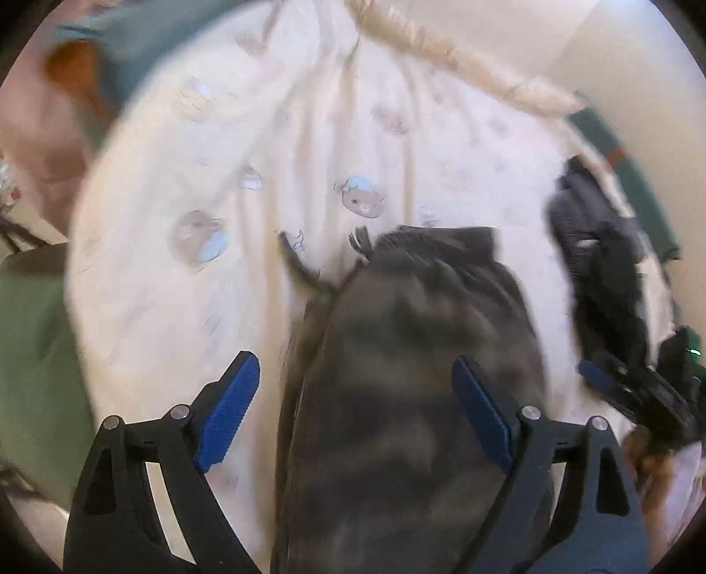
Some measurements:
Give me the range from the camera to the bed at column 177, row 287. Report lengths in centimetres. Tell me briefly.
Maybe 17.3 cm.
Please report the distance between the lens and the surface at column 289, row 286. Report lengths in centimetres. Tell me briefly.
21.1 cm.
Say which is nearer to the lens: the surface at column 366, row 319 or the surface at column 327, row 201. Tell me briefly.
Going with the surface at column 366, row 319.
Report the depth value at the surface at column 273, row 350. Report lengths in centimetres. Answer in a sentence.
That's 19.0 cm.
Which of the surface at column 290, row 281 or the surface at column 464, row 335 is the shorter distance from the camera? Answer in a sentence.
The surface at column 464, row 335 is closer.
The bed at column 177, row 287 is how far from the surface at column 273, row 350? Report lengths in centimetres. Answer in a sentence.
They're about 8.9 cm apart.
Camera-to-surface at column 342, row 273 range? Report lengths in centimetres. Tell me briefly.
Looks like 23.0 cm.
